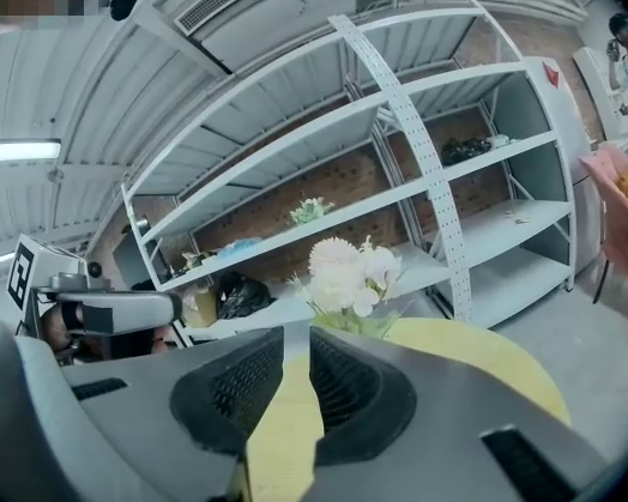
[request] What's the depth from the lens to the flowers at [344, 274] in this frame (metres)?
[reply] 0.182m
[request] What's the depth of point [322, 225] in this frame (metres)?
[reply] 0.812m
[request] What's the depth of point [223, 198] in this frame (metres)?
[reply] 1.113m
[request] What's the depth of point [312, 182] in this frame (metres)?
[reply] 1.387m
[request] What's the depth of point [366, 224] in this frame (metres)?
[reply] 1.394m
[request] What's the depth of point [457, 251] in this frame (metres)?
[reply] 0.729m
